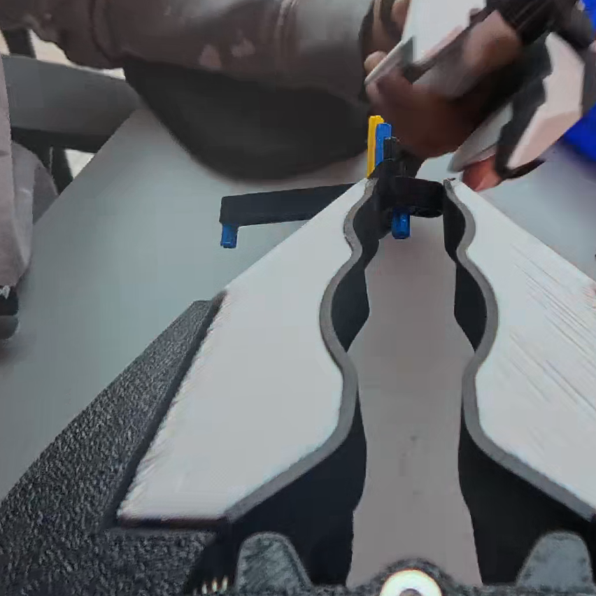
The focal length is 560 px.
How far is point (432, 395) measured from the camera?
0.251 m

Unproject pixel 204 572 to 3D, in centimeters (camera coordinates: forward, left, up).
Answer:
(6.5, 0.8, -2.8)

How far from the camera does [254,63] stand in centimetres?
35.6

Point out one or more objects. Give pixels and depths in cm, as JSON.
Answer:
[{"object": "grey table", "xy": [123, 261], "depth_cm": 29.7}]

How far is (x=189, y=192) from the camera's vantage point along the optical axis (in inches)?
13.08

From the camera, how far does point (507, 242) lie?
102 millimetres

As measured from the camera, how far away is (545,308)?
8.7 cm

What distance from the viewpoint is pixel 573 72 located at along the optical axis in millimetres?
208

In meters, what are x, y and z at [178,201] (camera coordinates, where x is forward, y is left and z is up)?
(0.327, 0.061, 0.056)

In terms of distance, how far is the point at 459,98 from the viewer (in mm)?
250

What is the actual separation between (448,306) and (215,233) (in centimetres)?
12.9

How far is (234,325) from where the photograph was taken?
0.309 ft

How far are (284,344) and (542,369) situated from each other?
0.127 feet
